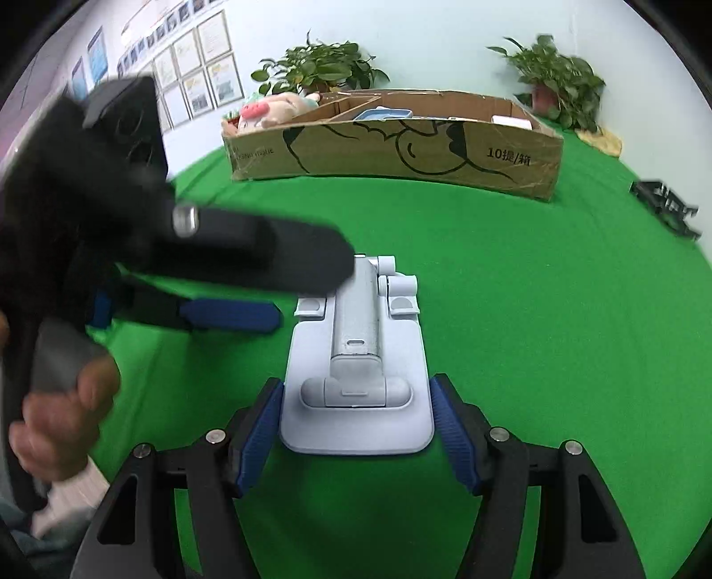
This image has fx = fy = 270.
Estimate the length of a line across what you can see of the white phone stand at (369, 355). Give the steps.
Physical size ≈ 6.5 cm
Edges: (289, 355), (424, 355)
Size in pixels = 424 - 289 = 135 px
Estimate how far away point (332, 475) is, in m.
0.107
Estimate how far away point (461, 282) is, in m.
0.172
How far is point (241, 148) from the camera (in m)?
0.308
